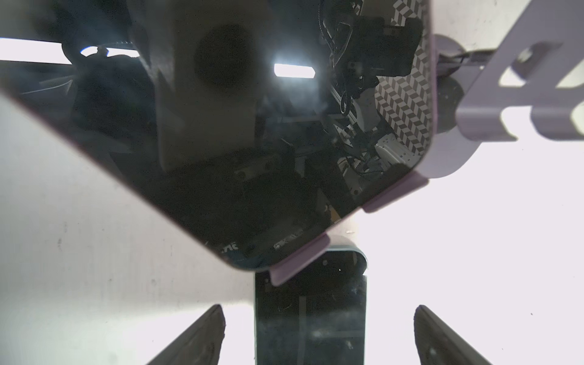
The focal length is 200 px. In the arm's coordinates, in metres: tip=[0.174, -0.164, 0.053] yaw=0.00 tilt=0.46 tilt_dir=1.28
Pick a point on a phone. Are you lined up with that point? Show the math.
Phone: pixel (309, 315)
Going straight down, the gripper lands at: (301, 274)
Gap right in the picture ≈ 0.006 m
Gap up in the picture ≈ -0.027 m
Picture right, in the arm's axes = (cos(yaw), sin(yaw)) = (cos(0.00), sin(0.00)) = (1.000, 0.000)
Picture up, in the arm's axes = (-sin(yaw), cos(yaw)) = (0.000, 1.000)
Move = gap right × picture right + gap up × picture up = 0.006 × (1.000, 0.000) + (-0.027) × (0.000, 1.000) = (0.006, -0.027) m
New position = tip + move = (0.174, -0.164) + (0.006, -0.027) = (0.180, -0.191) m
Length of the move = √(0.006² + (-0.027)²) = 0.028 m
Lined up (within 0.02 m)? 0.028 ≥ 0.02, so no
